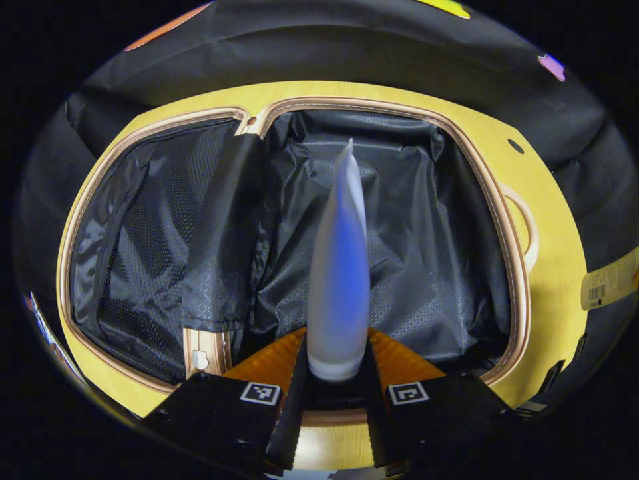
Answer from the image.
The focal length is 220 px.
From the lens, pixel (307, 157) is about 19.9 cm away.
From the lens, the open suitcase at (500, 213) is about 11.9 cm away.
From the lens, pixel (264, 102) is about 27.9 cm away.
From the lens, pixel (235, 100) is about 28.9 cm away.
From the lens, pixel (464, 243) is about 15.7 cm away.
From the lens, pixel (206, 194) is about 12.4 cm away.
